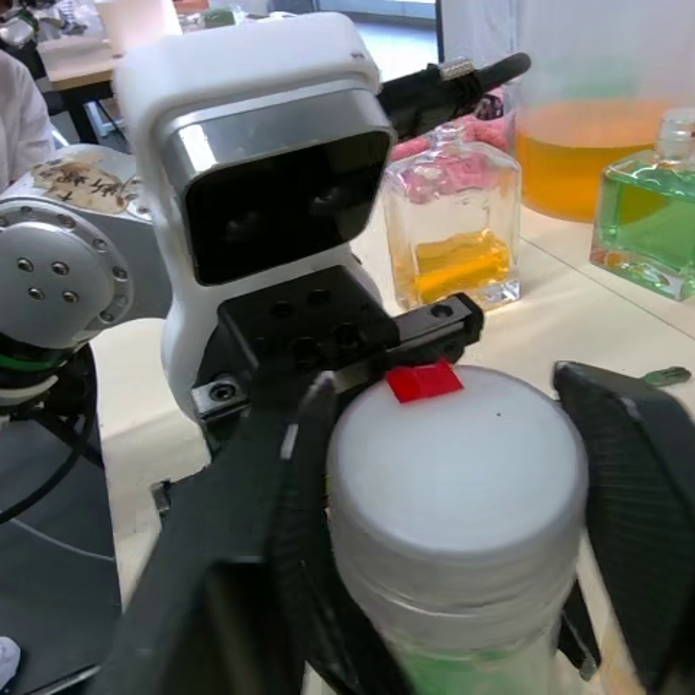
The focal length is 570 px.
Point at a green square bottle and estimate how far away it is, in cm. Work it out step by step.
Pixel: (666, 209)
Edge pixels: (645, 285), (691, 108)
Size in the image = √((691 - 645)² + (285 - 108)²) = 183 px
Actual size ≈ 13.0 cm
Distance from the camera = focal length · actual size / size in the image = 570 · 13.0 / 183 = 40.5 cm
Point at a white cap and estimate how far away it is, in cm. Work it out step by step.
Pixel: (459, 488)
Edge pixels: (457, 368), (457, 649)
Size in the image = 649 - 368 = 281 px
Actual size ≈ 4.4 cm
Distance from the camera = focal length · actual size / size in the image = 570 · 4.4 / 281 = 8.9 cm
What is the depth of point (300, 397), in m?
0.086
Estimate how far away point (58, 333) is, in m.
0.213
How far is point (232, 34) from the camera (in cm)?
9.8
